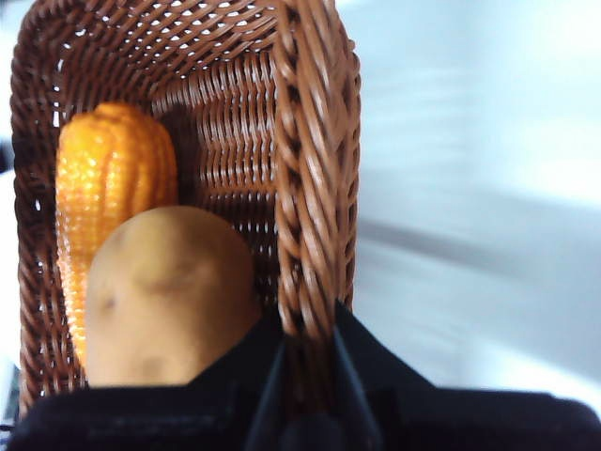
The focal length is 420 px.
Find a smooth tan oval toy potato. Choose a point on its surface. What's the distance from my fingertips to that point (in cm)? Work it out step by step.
Where the fingertips would meet: pixel (307, 306), depth ~ 13.4 cm
Smooth tan oval toy potato: pixel (168, 297), depth ~ 14.0 cm
Forward = object depth - fingertip depth = 14.0 - 13.4 = 0.6 cm
Right of the fingertips ~ -4.6 cm
Down from the fingertips ~ -0.2 cm
Distance = sqrt(forward**2 + right**2 + down**2) = sqrt(0.6**2 + (-4.6)**2 + (-0.2)**2) = 4.6 cm
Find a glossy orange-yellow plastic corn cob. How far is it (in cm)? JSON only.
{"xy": [107, 188], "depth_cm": 18.7}
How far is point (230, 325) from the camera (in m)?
0.148
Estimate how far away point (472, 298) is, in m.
0.205
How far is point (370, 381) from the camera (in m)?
0.082
